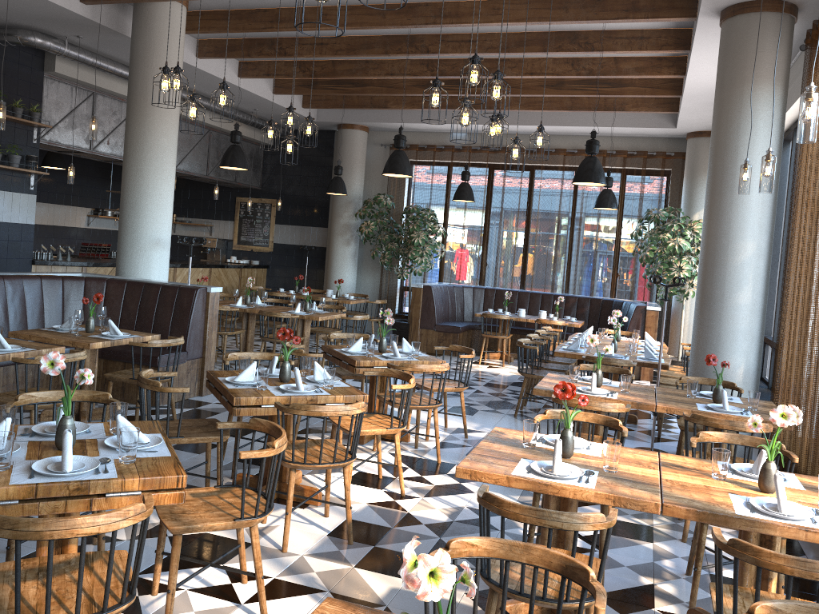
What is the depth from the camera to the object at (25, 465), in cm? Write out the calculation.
Edges: (12, 460), (116, 453)
Real size parallel to the image plane ≈ 39.1 cm
Size in the image = √((116 - 12)² + (460 - 453)²) = 104 px
Focal length ≈ 710 px
Depth = focal length × real size / size in the image = 710 × 39.1 / 104 = 266.9 cm
